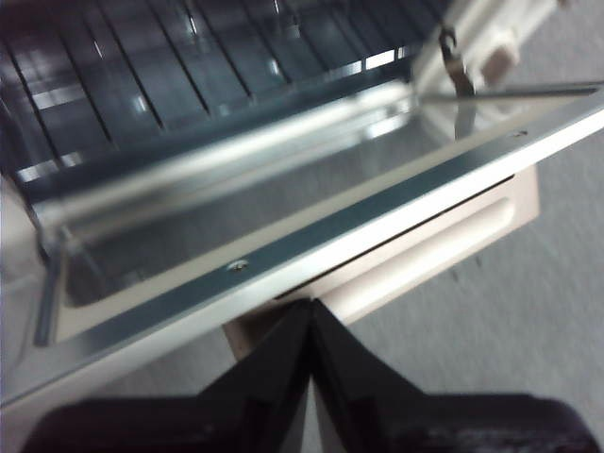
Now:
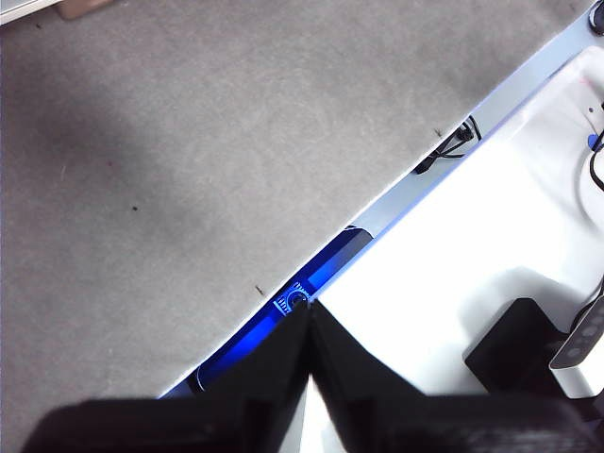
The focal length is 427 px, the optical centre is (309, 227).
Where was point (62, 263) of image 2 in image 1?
out of view
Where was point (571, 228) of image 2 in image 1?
out of view
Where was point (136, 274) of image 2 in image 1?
out of view
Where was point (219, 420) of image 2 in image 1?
on the gripper
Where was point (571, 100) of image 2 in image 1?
out of view
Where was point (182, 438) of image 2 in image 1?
on the gripper
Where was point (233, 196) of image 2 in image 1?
out of view
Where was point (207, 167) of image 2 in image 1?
out of view
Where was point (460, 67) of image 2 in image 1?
out of view
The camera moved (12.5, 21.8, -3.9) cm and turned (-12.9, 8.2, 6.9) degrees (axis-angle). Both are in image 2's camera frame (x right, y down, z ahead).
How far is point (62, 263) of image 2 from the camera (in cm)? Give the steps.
Match in image 1: out of view, so can't triangulate
Estimated depth ≈ 28.8 cm
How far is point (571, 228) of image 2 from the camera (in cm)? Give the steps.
Match in image 1: out of view, so can't triangulate
Estimated depth ≈ 41.3 cm
